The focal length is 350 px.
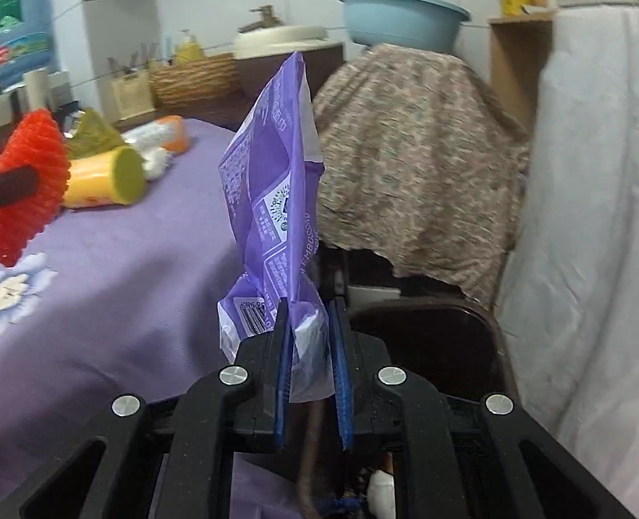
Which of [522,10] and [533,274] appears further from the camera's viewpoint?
[522,10]

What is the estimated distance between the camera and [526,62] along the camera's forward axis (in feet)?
2.837

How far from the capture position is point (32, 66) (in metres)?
0.779

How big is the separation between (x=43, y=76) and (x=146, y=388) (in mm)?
1148

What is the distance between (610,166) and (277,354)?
1.294 ft

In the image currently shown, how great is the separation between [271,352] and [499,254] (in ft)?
2.795

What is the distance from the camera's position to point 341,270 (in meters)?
1.100

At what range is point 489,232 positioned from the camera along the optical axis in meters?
0.789

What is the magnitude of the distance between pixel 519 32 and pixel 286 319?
47.36 inches

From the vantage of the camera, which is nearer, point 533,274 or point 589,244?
point 589,244

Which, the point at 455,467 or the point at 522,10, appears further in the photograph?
the point at 522,10

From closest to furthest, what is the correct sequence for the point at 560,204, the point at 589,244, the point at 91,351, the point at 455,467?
the point at 455,467 → the point at 91,351 → the point at 589,244 → the point at 560,204

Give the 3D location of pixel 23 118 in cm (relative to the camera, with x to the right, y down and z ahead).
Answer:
(-98.0, -42.9, 77.7)

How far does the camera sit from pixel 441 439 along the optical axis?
5.8 centimetres

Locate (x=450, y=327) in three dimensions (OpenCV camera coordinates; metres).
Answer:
(0.168, 0.090, 0.427)

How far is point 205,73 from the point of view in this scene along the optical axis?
81.0 cm

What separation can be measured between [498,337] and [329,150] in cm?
57.5

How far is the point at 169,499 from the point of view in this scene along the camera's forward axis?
43 mm

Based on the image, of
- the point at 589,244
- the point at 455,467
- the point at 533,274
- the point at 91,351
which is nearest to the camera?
the point at 455,467

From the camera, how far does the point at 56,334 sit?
20.4 centimetres

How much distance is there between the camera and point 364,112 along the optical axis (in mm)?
708

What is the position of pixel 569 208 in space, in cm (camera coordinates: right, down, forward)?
(31.3, -5.3, 35.5)

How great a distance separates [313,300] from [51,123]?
0.594ft
